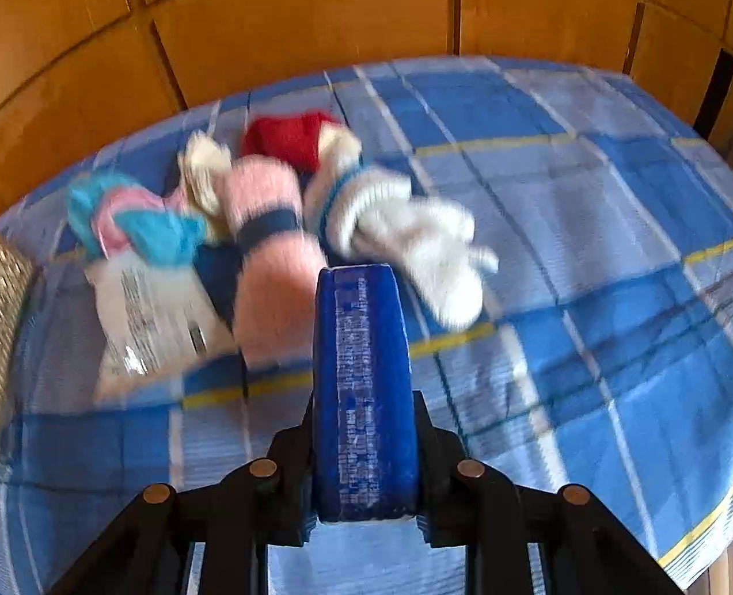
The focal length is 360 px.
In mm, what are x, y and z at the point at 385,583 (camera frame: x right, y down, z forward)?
(8, 116, 109)

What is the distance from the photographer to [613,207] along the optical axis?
0.715 feet

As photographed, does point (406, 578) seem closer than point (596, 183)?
Yes

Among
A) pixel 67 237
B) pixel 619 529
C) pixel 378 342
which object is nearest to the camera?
pixel 619 529

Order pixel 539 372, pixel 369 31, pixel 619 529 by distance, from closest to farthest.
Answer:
pixel 619 529 → pixel 539 372 → pixel 369 31

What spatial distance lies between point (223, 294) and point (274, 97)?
267mm

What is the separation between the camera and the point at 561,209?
21.9cm

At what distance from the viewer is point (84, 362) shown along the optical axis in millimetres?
178

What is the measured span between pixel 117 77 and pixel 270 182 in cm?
36.9

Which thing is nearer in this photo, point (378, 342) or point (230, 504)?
point (230, 504)

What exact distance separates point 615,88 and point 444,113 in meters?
0.321

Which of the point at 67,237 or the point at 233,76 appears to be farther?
the point at 233,76

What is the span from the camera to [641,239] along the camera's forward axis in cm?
20.0

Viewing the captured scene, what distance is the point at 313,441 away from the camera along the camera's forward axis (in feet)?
0.284

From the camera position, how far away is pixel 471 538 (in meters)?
0.061

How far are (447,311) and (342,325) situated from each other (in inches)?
2.71

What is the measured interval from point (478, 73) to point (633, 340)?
353 millimetres

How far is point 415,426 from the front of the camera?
0.098 m

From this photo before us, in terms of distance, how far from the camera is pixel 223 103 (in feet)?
1.177

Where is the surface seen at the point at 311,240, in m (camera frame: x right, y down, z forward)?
(-0.027, -0.028, 0.172)

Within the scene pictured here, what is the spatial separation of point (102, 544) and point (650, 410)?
22.2cm

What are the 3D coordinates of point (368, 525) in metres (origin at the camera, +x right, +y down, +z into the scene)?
(0.001, 0.094, 0.125)

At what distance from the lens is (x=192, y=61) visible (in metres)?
0.336
